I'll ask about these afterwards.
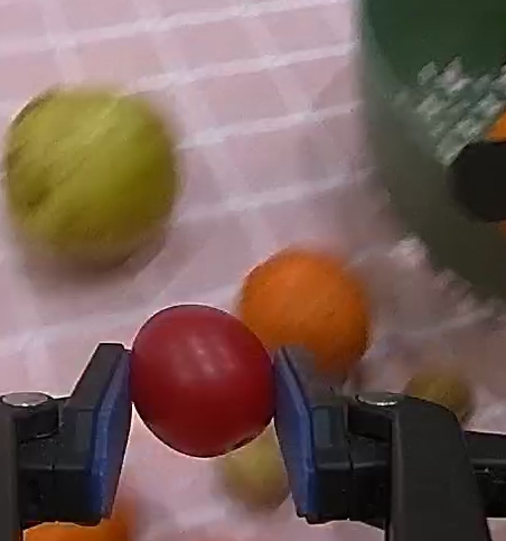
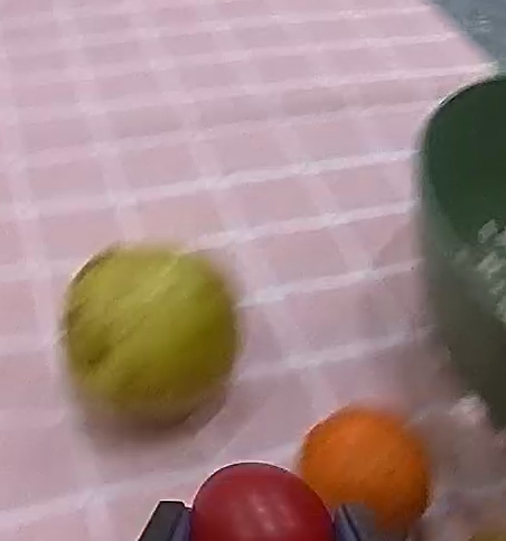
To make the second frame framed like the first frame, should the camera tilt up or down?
down
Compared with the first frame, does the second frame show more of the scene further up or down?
up
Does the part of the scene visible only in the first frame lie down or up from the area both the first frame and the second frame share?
down
